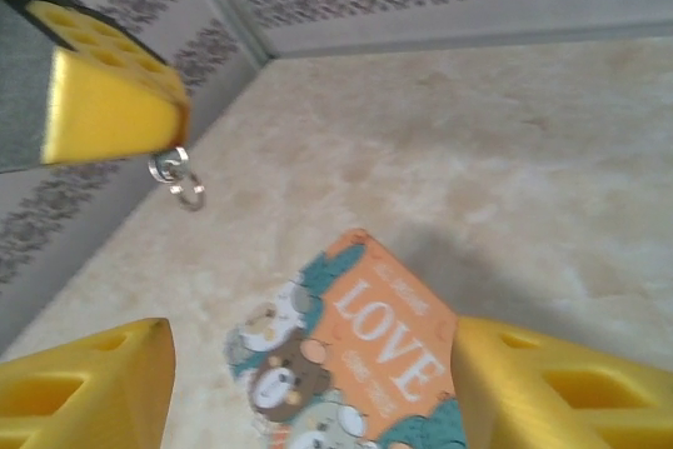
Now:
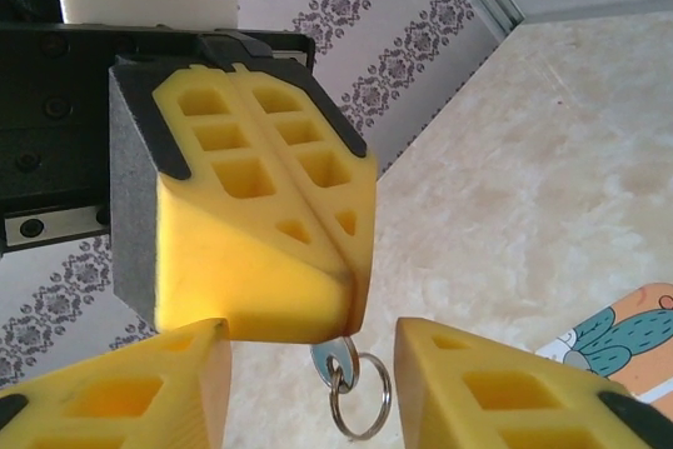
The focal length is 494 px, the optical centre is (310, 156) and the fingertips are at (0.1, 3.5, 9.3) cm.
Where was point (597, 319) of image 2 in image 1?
[315, 261]
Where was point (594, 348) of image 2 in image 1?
[312, 280]
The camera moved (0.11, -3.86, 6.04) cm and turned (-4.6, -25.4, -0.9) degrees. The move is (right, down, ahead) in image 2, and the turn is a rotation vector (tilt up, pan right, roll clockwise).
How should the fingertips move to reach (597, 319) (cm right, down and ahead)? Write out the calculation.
Same point in image 1: (315, 261)
Lens distortion: small
Without the rotation = (315, 261) rotated by (4.6, 25.4, 0.9) degrees = (547, 231)
Parallax in y = 231 − 319 = -88 px
Pixels from centre = 231 − 156 = 75 px
Depth = (focal length × move down − pixels from centre × move ahead) / parallax = (494 × (-3.86) − 75 × 6.04) / (-88) = (-1906.84 − 453) / (-88) = -2359.84 / (-88) = 26.8 cm
Right of the camera ≈ 15.8 cm
Down from the camera ≈ 9.0 cm
From the fingertips = (right, down, depth) − fingertips = (15.8, 9.0, 26.8) − (0.1, 3.5, 9.3) = (15.7, 5.5, 17.5) cm
Between the fingers? no
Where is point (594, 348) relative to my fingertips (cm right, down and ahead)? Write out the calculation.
Same point in image 1: (312, 280)
Lens distortion: small
Without the rotation = (312, 280) rotated by (4.6, 25.4, 0.9) degrees = (543, 251)
Parallax in y = 251 − 348 = -97 px
Pixels from centre = 251 − 156 = 95 px
Depth = (focal length × move down − pixels from centre × move ahead) / parallax = (494 × (-3.86) − 95 × 6.04) / (-97) = (-1906.84 − 573.8) / (-97) = -2480.64 / (-97) = 25.6 cm
Right of the camera ≈ 14.9 cm
Down from the camera ≈ 10.1 cm
From the fingertips = (right, down, depth) − fingertips = (14.9, 10.1, 25.6) − (0.1, 3.5, 9.3) = (14.8, 6.6, 16.3) cm
Between the fingers? no
